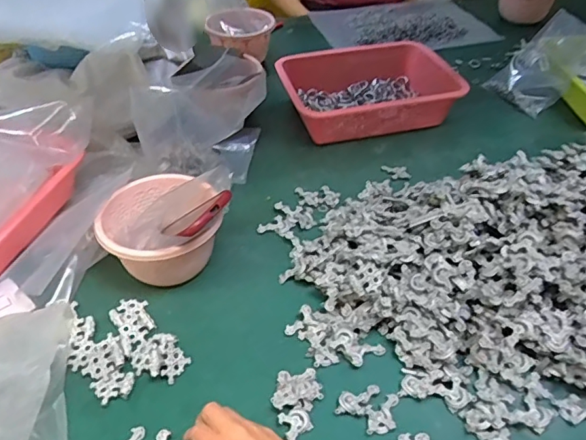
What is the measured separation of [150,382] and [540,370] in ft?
1.336

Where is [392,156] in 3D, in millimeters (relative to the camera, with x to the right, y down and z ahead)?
(166, -106, 843)

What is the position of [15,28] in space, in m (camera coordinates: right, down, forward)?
(-0.422, -0.291, 0.762)

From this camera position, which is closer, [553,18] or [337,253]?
[337,253]

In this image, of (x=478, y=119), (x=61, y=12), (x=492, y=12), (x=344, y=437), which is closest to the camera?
(x=344, y=437)

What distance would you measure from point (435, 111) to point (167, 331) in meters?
0.605

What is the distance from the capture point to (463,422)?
0.493 metres

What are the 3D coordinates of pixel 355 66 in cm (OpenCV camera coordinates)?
(12.5, -30.7, 100.6)

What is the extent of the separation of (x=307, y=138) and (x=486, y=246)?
43.0 cm

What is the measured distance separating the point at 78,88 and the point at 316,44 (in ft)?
2.186

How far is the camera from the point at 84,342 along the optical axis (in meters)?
0.564

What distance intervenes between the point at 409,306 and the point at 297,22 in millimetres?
972

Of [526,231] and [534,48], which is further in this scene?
[534,48]

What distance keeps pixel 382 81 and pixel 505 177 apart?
0.498 m

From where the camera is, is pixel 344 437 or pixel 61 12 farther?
pixel 61 12

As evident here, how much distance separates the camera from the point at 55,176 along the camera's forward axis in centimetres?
67.9

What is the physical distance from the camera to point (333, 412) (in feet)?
1.638

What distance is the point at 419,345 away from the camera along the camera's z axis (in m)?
0.537

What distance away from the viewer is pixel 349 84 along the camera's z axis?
100.7cm

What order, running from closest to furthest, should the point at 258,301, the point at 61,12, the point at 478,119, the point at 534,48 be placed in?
the point at 258,301, the point at 61,12, the point at 478,119, the point at 534,48

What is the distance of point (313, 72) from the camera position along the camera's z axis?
983mm

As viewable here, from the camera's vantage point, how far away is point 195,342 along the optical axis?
1.857ft

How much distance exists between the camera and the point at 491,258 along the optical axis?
0.568 m
